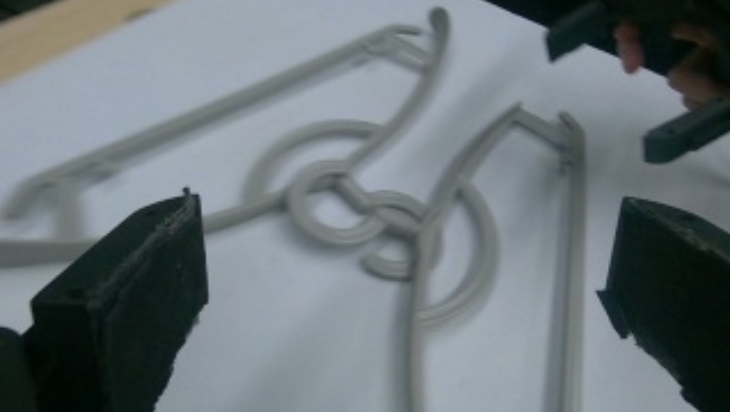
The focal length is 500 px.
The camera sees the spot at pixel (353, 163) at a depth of 35.2 centimeters.
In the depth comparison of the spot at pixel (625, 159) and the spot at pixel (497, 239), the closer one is the spot at pixel (497, 239).
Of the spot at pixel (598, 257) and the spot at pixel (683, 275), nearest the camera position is the spot at pixel (683, 275).
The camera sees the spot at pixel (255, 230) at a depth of 31.0 centimeters.
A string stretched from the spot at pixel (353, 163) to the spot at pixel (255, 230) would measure 8.6 centimeters.
